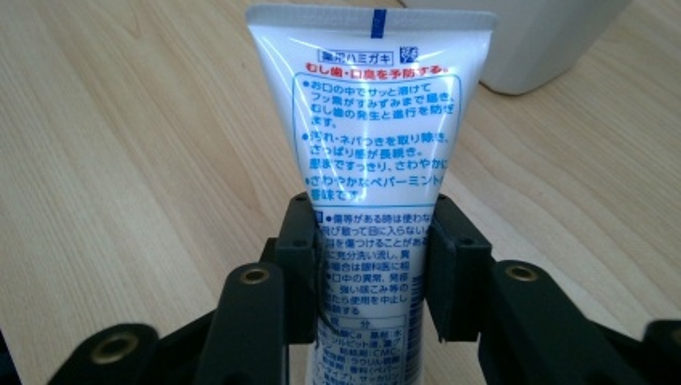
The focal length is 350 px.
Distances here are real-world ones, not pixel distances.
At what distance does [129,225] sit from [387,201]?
14.8 centimetres

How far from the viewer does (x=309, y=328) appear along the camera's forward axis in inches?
2.99

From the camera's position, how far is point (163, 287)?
0.161 meters

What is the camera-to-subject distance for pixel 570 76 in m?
0.204

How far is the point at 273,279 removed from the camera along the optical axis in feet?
0.219

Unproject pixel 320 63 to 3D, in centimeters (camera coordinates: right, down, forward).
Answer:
(-0.4, -2.8, 7.7)

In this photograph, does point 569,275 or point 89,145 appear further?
point 89,145

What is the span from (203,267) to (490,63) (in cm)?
17.8

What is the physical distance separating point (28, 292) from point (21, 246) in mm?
24

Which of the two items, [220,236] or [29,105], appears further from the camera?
[29,105]

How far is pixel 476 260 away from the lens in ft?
0.237

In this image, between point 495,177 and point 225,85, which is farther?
point 225,85

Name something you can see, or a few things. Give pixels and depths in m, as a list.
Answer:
- white toothpaste tube [373, 121]: 0.078 m

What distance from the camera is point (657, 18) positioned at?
220mm

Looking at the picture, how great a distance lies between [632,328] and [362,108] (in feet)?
0.542

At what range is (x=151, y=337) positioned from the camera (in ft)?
0.182

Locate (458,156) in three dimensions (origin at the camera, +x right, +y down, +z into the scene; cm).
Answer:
(6.3, -1.9, 18.4)

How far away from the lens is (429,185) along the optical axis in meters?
0.081
